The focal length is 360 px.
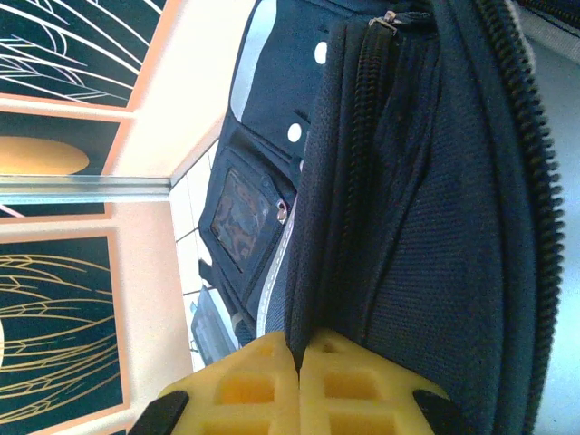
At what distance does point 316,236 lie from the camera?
0.271ft

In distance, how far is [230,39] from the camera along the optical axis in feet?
1.18

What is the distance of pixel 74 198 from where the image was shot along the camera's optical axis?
647 millimetres

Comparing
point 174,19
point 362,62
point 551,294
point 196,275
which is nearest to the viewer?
point 551,294

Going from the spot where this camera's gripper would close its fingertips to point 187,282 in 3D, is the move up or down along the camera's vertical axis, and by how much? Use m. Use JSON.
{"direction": "down", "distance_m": 0.075}

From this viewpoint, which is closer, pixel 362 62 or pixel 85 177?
pixel 362 62

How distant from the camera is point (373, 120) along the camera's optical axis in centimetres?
8.7

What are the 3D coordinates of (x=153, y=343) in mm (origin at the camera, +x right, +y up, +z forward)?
(-258, -230, 674)

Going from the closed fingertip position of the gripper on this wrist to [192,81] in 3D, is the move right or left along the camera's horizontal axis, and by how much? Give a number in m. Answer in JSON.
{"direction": "left", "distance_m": 0.117}

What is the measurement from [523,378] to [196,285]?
58.1 cm

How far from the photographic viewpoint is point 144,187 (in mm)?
716

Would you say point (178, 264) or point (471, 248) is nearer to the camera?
point (471, 248)

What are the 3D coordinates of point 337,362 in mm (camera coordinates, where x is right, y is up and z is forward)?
(10, -29, 73)

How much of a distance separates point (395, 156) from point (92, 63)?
15.49 inches

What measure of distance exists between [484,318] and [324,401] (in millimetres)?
35

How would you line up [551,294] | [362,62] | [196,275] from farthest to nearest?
[196,275], [362,62], [551,294]

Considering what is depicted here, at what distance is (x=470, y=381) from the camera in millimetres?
69

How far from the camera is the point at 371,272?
0.09m

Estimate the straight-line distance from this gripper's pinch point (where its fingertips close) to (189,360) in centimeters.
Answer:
67.2

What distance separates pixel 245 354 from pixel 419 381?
36 mm

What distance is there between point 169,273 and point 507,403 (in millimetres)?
710

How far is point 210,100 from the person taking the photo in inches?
18.22

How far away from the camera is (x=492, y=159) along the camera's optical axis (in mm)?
69

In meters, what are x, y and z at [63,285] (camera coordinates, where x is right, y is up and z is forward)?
(-0.397, -0.112, 0.623)

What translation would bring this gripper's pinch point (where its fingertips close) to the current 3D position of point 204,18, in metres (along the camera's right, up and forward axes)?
(-0.081, 0.223, 0.237)

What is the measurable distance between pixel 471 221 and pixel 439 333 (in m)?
0.02

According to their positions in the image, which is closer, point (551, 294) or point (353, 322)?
point (551, 294)
